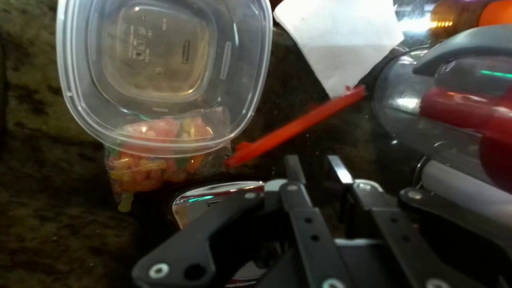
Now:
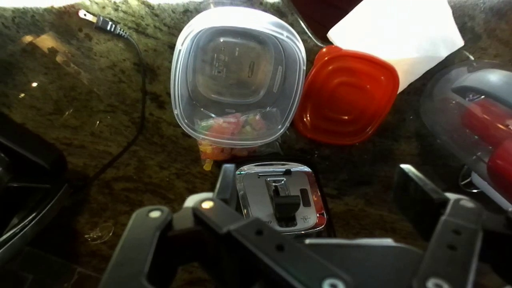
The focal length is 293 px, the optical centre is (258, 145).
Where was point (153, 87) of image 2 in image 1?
[21, 77]
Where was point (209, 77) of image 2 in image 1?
[124, 63]
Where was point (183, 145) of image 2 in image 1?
[81, 175]
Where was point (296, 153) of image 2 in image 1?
[250, 171]
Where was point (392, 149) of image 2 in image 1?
[351, 157]
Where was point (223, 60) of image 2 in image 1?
[145, 35]
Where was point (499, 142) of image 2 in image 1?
[487, 117]
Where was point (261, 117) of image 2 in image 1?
[204, 119]
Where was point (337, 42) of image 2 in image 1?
[288, 24]
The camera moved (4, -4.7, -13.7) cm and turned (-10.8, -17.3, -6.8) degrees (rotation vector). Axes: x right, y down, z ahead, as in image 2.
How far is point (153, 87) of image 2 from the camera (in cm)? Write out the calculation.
In image 1: (21, 77)
Lens distortion: small
Without the rotation = (21, 77) rotated by (10.8, 17.3, 6.8) degrees = (143, 12)
Shift in y = 12 − 87 = -75 px
Pixels from centre = 12 − 145 = -133 px
Depth = (focal length × move down − pixels from centre × move ahead) / shift = (293 × (-4.7) − (-133) × (-13.7)) / (-75) = (-1377.1 − 1822.1) / (-75) = -3199.2 / (-75) = 42.7 cm
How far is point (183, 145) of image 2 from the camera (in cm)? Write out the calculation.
In image 1: (81, 175)
Lens distortion: small
Without the rotation = (81, 175) rotated by (10.8, 17.3, 6.8) degrees = (186, 105)
Shift in y = 105 − 145 = -40 px
Pixels from centre = 105 − 145 = -40 px
Depth = (focal length × move down − pixels from centre × move ahead) / shift = (293 × (-4.7) − (-40) × (-13.7)) / (-40) = (-1377.1 − 548) / (-40) = -1925.1 / (-40) = 48.1 cm
